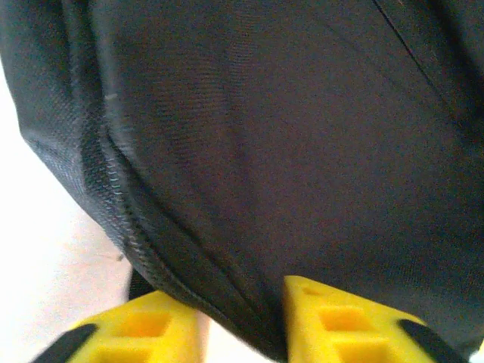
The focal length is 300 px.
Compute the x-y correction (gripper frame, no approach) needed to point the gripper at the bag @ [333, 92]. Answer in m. 0.044 m right, 0.048 m up.
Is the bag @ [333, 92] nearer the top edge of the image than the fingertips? Yes.
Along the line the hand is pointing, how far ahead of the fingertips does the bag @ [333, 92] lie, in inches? About 3.3 in.
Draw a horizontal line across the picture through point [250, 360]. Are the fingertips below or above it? Above.
